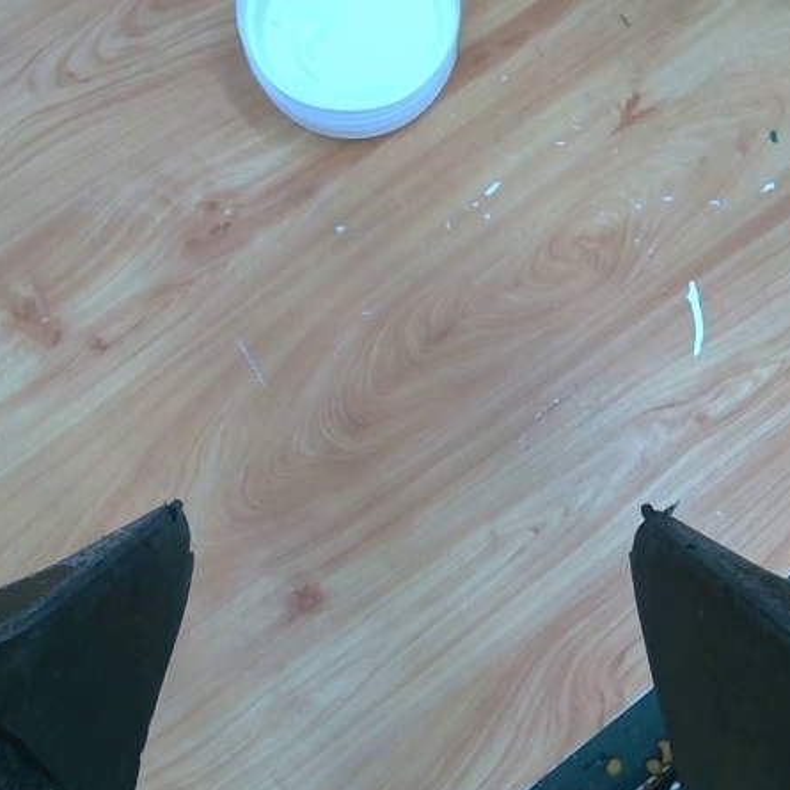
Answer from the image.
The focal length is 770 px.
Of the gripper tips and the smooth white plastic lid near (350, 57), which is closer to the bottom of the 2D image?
the gripper tips
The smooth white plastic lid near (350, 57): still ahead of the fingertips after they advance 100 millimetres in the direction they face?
yes
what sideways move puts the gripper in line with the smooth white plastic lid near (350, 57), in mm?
28 millimetres to the left
